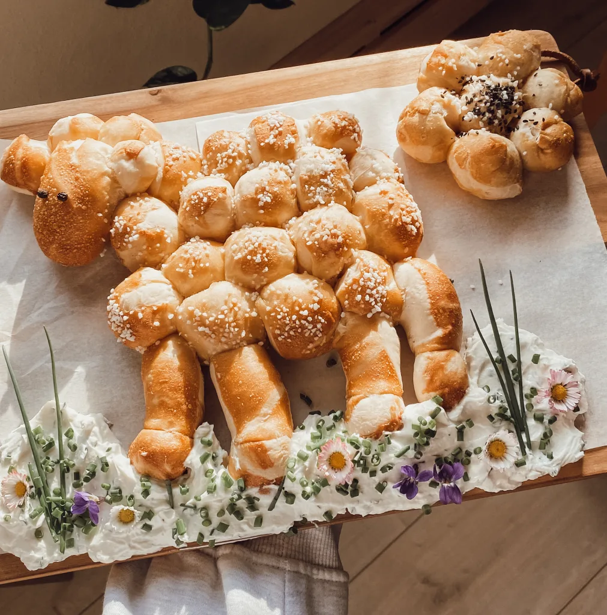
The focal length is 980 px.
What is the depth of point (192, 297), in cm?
61.2
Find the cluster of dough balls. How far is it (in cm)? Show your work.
Position in the image: (490, 113)
Endpoints: (400, 117), (580, 111)
Apparent span = sqrt((580 - 400)^2 + (117 - 111)^2) = 180 px
True span: about 12.4 cm
Distance from the camera = focal length * true span / apparent span = 980 * 12.4 / 180 = 67.5 cm
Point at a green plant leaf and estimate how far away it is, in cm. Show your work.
Position in the image: (172, 76)
Endpoints: (143, 83), (195, 72)
Apparent span = sqrt((195 - 143)^2 + (83 - 72)^2) = 53 px
True span: about 4.8 cm
Distance from the camera = focal length * true span / apparent span = 980 * 4.8 / 53 = 88.8 cm
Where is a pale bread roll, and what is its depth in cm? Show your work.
Position in the image: (168, 408)
Endpoints: (159, 480), (178, 336)
Apparent span = sqrt((178 - 159)^2 + (480 - 336)^2) = 145 px
True span: about 8.9 cm
Distance from the camera = focal length * true span / apparent span = 980 * 8.9 / 145 = 60.2 cm
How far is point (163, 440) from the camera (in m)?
0.591
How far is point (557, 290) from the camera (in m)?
0.651
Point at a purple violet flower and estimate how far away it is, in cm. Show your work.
Position in the image: (449, 482)
Endpoints: (447, 463), (451, 503)
Apparent span = sqrt((451 - 447)^2 + (503 - 463)^2) = 40 px
True span: about 2.4 cm
Distance from the camera = focal length * true span / apparent span = 980 * 2.4 / 40 = 58.8 cm
